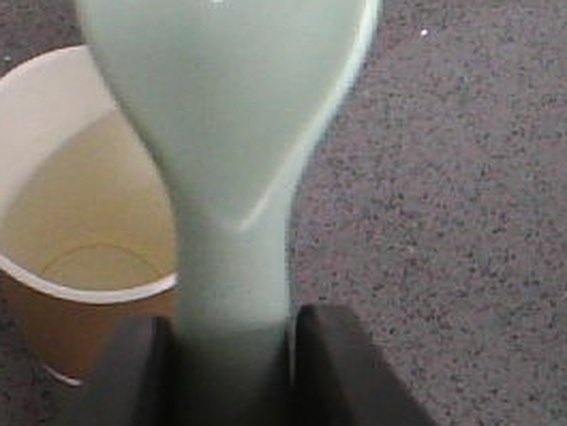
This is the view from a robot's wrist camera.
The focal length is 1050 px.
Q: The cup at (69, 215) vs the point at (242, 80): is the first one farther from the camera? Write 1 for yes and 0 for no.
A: 1
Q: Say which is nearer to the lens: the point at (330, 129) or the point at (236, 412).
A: The point at (236, 412) is nearer.
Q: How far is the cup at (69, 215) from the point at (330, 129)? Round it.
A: ~14 centimetres
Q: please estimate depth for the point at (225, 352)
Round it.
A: Estimated at 11 centimetres.
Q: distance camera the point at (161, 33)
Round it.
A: I'd say 12 centimetres.
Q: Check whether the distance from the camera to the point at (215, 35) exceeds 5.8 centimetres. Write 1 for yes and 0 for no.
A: 1
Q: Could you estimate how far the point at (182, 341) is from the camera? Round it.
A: It's roughly 11 centimetres from the lens.
